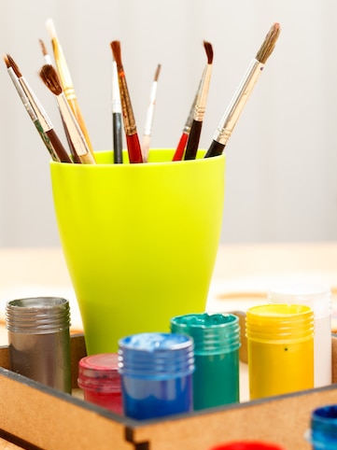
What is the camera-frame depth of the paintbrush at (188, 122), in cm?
100.5
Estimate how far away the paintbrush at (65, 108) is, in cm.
93.7
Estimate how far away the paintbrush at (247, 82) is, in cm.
93.3
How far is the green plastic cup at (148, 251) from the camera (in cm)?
94.2
